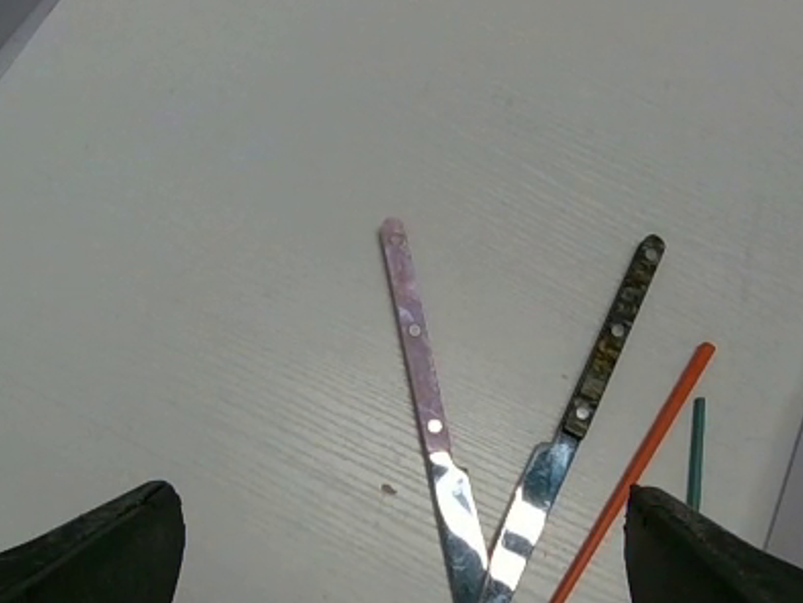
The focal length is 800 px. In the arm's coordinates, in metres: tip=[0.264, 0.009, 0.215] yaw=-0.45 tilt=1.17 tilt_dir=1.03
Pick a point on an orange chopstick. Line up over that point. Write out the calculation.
Orange chopstick: pixel (704, 351)
Spot straight below the gripper: (324, 576)
Error right in the picture: about 0.182 m
Error up in the picture: about 0.112 m
Picture right, in the arm's axes = (cos(yaw), sin(yaw)) = (cos(-0.45), sin(-0.45)) = (0.900, -0.435)
Picture up, in the arm's axes = (-sin(yaw), cos(yaw)) = (0.435, 0.900)
Move = error right * picture right + error up * picture up = 0.182 * (0.900, -0.435) + 0.112 * (0.435, 0.900) = (0.213, 0.022) m
Target = tip + move = (0.264, 0.009) + (0.213, 0.022) = (0.477, 0.031) m
Length of the move = sqrt(0.213^2 + 0.022^2) = 0.214 m
Already lined up (within 0.02 m)? 0.214 >= 0.02, so no
